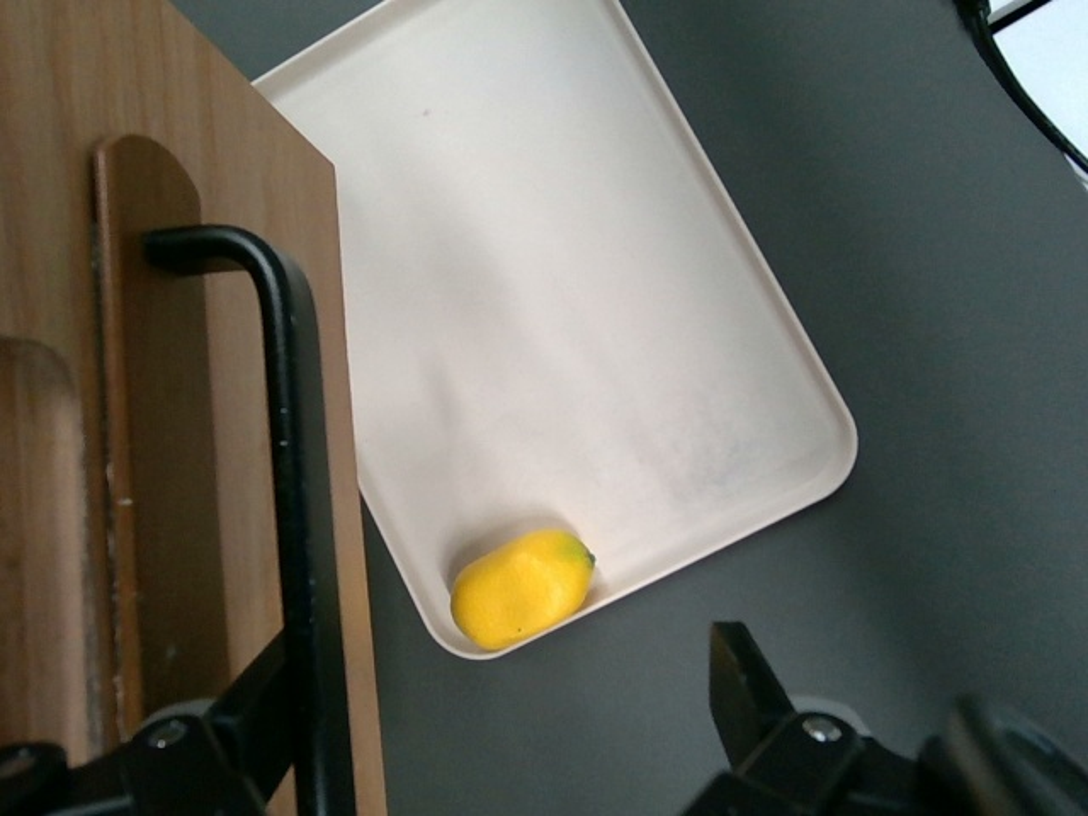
pos of the black handle relative to cam, x right, y down, z forward, in metres -> -0.050, 0.020, 0.124
